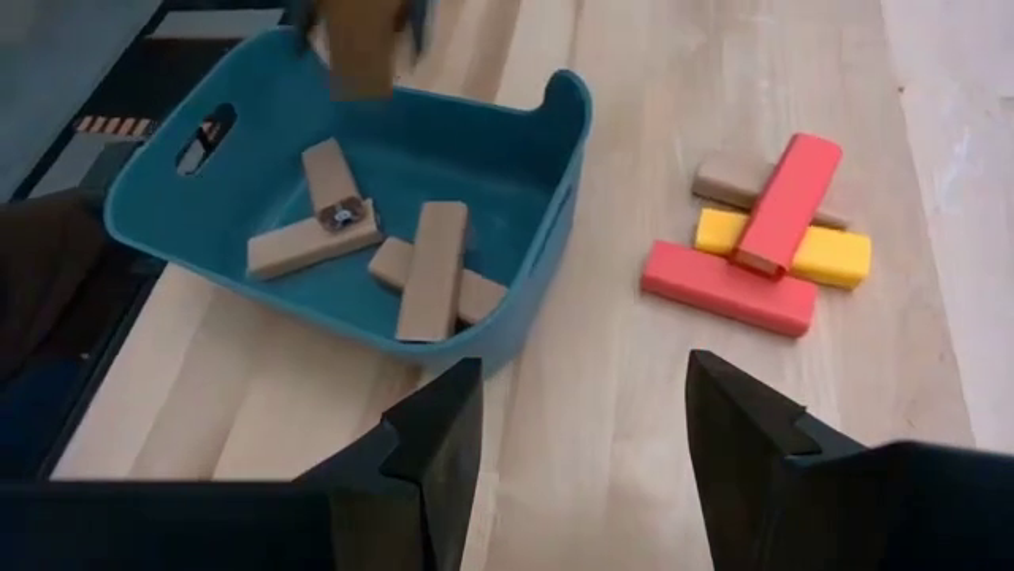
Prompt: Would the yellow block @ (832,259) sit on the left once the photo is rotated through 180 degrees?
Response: yes

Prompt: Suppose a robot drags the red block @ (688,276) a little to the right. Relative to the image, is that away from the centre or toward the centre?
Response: away from the centre

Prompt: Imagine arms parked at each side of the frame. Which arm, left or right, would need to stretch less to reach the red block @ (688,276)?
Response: right

